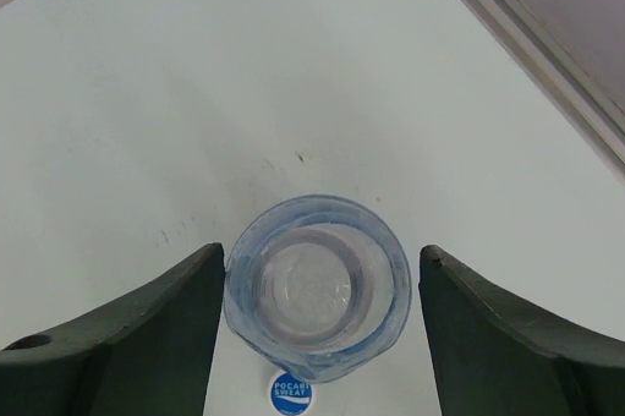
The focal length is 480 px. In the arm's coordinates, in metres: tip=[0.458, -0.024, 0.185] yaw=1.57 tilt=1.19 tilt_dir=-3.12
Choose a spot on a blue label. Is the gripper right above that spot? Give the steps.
Blue label: at (290, 394)
Going straight down, the gripper lands at: (336, 305)
Error right in the image: about -0.027 m
Error up in the image: about -0.052 m
Image right, in the arm's axes = (cos(yaw), sin(yaw)) = (cos(1.57), sin(1.57)) = (0.001, 1.000)
Image up, in the arm's axes = (-sin(yaw), cos(yaw)) = (-1.000, 0.001)
Move = error right * image right + error up * image up = -0.027 * (0.001, 1.000) + (-0.052) * (-1.000, 0.001) = (0.052, -0.027) m
New position = tip + move = (0.458, -0.024) + (0.052, -0.027) = (0.510, -0.051) m
Distance to move = sqrt(0.052^2 + (-0.027)^2) = 0.059 m
Lined up (within 0.02 m)? 0.059 >= 0.02, so no
